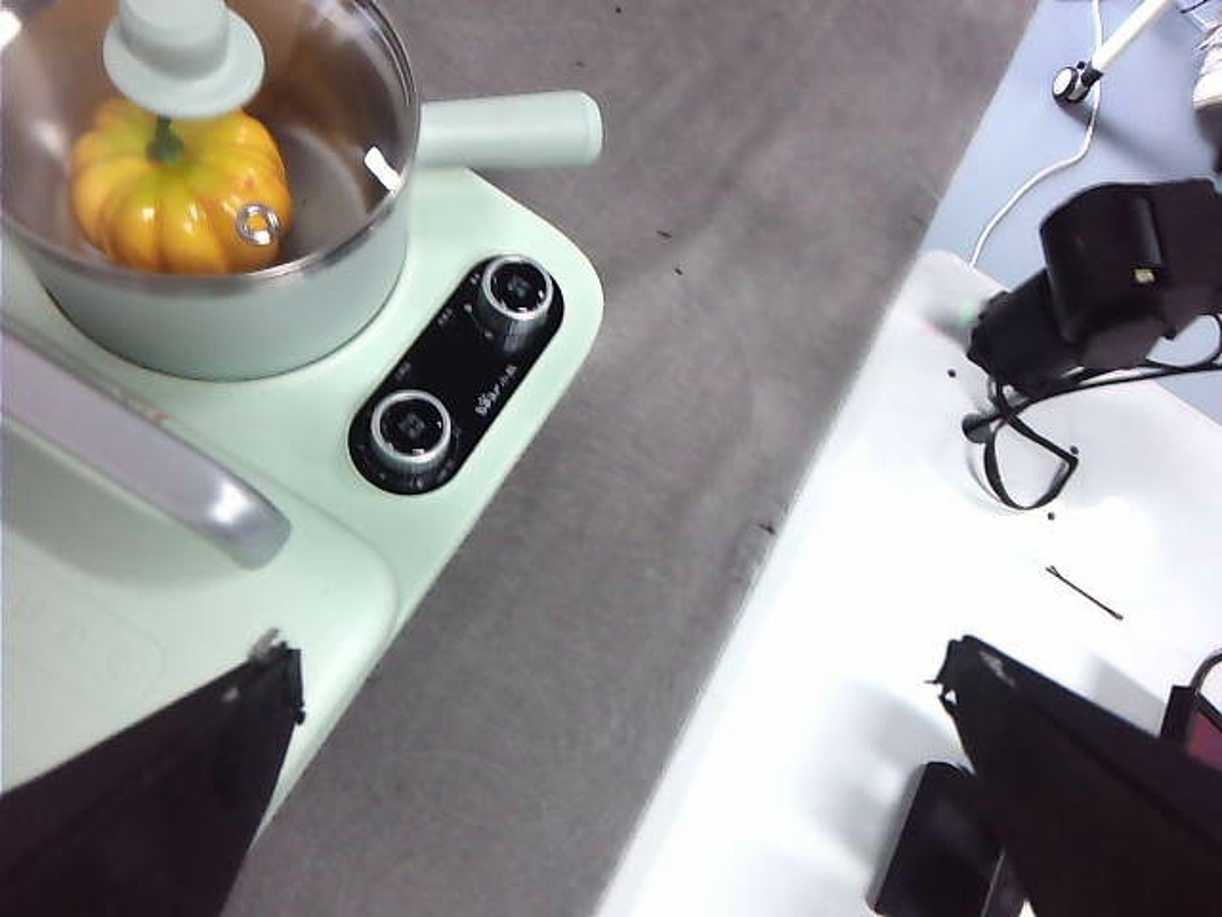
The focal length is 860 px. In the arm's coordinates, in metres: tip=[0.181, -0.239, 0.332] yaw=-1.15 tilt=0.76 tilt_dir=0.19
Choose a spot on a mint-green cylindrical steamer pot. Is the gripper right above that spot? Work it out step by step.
Mint-green cylindrical steamer pot: pixel (210, 285)
Going straight down, the gripper lands at: (488, 762)
Error right in the image: about -0.111 m
Error up in the image: about 0.144 m
Image right, in the arm's axes = (cos(yaw), sin(yaw)) = (cos(-1.15), sin(-1.15)) = (0.408, -0.913)
Image up, in the arm's axes = (-sin(yaw), cos(yaw)) = (0.913, 0.408)
Move = error right * image right + error up * image up = -0.111 * (0.408, -0.913) + 0.144 * (0.913, 0.408) = (0.086, 0.160) m
Target = tip + move = (0.181, -0.239) + (0.086, 0.160) = (0.267, -0.079) m
Length of the move = sqrt(0.086^2 + 0.160^2) = 0.182 m
Lined up (within 0.02 m)? 0.182 >= 0.02, so no
